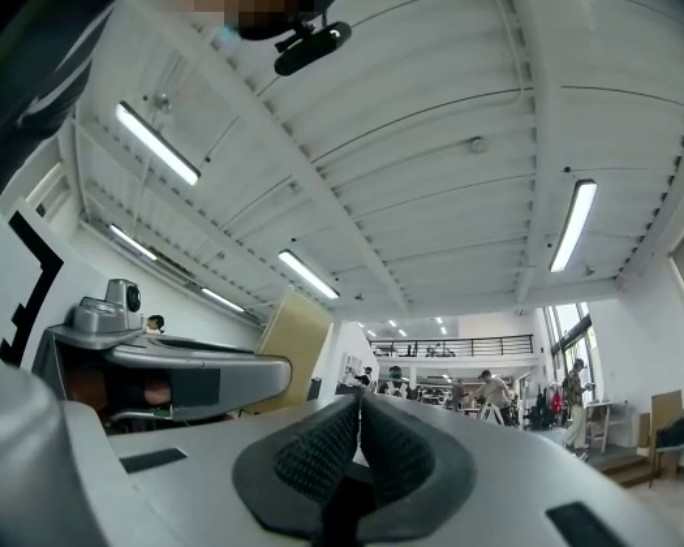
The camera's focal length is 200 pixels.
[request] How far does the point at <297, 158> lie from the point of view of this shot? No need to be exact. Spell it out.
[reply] One hundred seventy-four centimetres.
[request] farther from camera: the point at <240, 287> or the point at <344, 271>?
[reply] The point at <240, 287>.
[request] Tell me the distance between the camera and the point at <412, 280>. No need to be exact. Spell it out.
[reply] Three hundred fourteen centimetres.
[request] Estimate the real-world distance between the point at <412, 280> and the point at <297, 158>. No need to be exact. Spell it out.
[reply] Two hundred forty-four centimetres.
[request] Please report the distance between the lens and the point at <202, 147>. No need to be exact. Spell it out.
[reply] One hundred eighty-five centimetres.
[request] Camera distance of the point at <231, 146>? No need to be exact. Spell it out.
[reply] One hundred eighty-three centimetres.
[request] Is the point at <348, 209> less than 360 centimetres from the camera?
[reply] Yes.
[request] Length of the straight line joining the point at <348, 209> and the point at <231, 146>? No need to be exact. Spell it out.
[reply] One hundred forty-eight centimetres.
